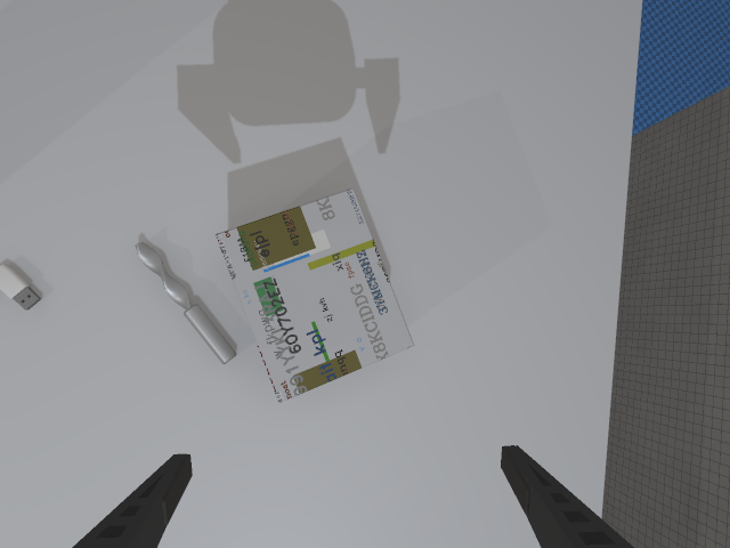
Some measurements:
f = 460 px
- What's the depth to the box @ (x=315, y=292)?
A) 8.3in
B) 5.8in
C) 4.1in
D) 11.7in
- D) 11.7in
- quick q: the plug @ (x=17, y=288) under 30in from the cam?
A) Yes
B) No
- A) Yes
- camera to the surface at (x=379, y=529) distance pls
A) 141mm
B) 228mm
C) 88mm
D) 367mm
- D) 367mm
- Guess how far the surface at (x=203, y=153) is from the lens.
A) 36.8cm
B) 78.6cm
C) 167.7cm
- A) 36.8cm
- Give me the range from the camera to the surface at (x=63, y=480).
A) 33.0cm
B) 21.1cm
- A) 33.0cm
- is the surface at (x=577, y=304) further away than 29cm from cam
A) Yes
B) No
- A) Yes
